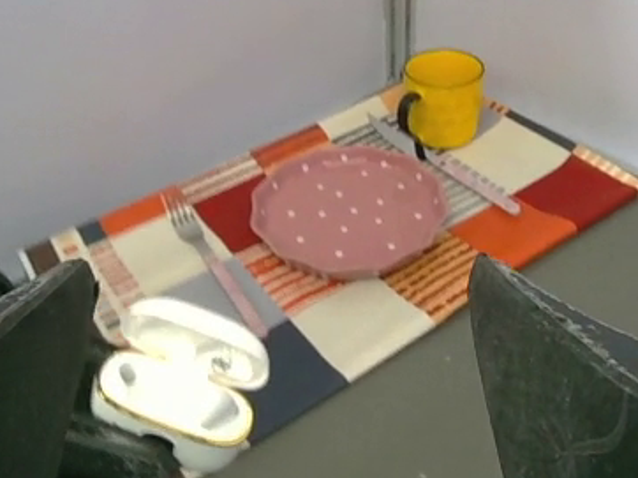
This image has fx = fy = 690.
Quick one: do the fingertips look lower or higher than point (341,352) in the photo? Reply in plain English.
The fingertips are higher in the photo.
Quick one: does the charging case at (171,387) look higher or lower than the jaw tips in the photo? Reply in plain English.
In the photo, the charging case at (171,387) appears lower than the jaw tips.
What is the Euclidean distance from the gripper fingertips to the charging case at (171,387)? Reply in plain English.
Distance from the fingertips to the charging case at (171,387): 9.9 cm.
